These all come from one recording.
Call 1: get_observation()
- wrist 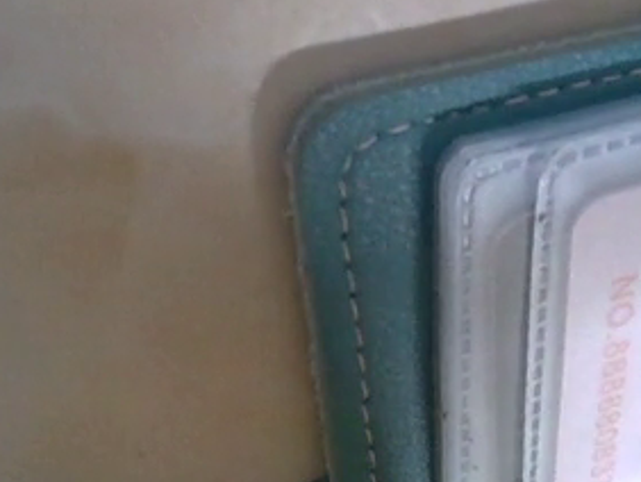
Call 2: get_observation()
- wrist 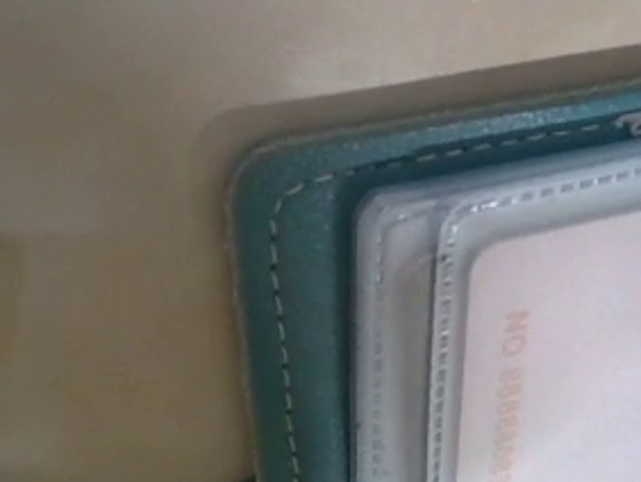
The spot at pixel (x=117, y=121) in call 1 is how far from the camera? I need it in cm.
6.4 cm
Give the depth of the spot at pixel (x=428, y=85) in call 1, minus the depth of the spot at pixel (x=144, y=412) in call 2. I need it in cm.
-2.3 cm
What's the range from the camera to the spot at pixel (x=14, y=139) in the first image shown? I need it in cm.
6.2 cm
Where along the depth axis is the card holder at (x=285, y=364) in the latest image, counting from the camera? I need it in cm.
8.7 cm
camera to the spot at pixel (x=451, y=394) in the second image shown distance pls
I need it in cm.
9.2 cm
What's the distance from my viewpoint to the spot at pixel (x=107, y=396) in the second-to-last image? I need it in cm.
7.6 cm
